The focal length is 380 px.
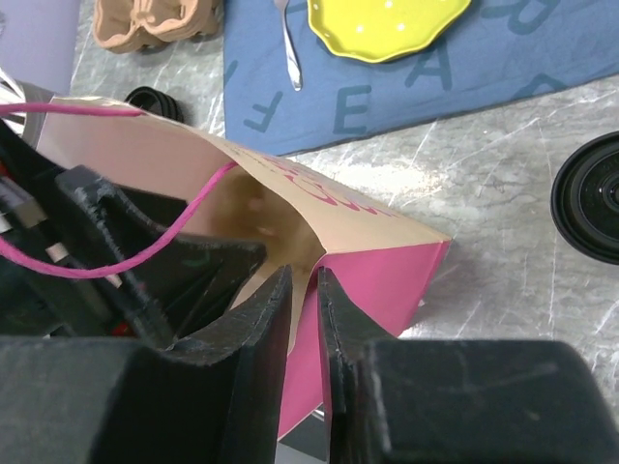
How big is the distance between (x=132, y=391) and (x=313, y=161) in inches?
17.06

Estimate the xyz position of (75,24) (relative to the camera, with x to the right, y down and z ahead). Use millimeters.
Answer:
(-462, -394, 721)

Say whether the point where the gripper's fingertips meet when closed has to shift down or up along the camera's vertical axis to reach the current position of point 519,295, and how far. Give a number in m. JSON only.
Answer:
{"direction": "down", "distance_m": 0.042}

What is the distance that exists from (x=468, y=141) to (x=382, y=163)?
0.090 metres

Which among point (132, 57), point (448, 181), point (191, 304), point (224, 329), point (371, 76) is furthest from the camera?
point (132, 57)

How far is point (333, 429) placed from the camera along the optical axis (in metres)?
0.061

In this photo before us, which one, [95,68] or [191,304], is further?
[95,68]

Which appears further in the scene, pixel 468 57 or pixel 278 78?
pixel 278 78

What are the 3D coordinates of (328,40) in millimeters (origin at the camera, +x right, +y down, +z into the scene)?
(13, -216, 430)

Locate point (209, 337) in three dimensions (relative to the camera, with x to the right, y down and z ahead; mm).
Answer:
(-23, 23, 80)

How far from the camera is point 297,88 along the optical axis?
0.465 m

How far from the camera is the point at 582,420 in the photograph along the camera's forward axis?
29mm

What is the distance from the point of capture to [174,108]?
0.533 metres

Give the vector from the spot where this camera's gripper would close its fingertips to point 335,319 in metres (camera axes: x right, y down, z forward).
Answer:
(0.010, 0.003, -0.058)

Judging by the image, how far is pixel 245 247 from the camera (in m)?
0.202

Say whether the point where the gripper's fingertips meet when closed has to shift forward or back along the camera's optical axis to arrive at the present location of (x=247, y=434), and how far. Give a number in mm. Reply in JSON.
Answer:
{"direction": "back", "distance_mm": 83}

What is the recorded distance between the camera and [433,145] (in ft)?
1.288

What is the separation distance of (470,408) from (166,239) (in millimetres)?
141

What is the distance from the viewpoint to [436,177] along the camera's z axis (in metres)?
0.390

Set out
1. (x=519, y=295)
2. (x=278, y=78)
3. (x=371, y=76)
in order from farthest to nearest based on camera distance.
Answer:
(x=278, y=78)
(x=371, y=76)
(x=519, y=295)

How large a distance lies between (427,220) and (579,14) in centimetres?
22.7

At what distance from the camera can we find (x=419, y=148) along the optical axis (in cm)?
39.9

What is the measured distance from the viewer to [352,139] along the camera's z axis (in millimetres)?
433

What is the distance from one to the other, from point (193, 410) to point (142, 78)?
668 mm

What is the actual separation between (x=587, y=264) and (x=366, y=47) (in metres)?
0.309

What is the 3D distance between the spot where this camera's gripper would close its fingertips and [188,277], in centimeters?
6.0
